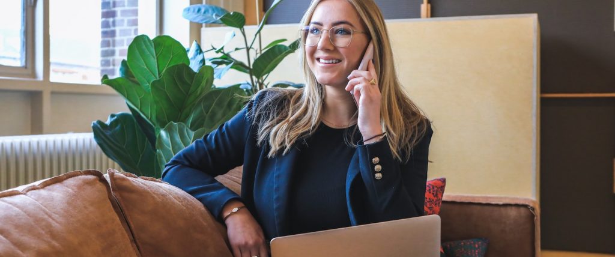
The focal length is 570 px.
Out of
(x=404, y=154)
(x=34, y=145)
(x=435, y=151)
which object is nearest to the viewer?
(x=404, y=154)

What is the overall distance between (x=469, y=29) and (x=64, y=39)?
7.70 feet

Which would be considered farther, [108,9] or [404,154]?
[108,9]

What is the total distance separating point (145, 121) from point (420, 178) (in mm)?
1365

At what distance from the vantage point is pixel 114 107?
12.0ft

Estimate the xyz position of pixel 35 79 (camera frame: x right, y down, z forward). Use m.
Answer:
(-1.43, -0.26, 3.02)

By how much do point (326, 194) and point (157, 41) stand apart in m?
1.17

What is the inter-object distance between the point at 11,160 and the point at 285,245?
7.03ft

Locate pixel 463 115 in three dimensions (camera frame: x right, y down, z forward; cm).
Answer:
(88, -7, 323)

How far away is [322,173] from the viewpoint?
1531 mm

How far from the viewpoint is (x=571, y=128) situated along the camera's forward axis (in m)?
4.04

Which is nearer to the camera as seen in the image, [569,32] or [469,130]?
[469,130]

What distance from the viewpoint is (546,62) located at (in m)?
4.05

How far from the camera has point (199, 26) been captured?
4.19 meters

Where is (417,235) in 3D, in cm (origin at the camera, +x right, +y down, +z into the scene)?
(20, 19, 105)

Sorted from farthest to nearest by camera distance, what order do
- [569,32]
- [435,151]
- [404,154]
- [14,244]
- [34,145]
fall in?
[569,32]
[435,151]
[34,145]
[404,154]
[14,244]

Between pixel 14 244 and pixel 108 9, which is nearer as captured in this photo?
pixel 14 244

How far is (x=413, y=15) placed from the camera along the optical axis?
4281mm

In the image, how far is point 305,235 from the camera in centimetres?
95

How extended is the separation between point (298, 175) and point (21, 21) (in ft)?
7.28

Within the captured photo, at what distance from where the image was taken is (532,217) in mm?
2086

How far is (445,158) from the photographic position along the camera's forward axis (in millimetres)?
3293

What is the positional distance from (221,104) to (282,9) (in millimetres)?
2415
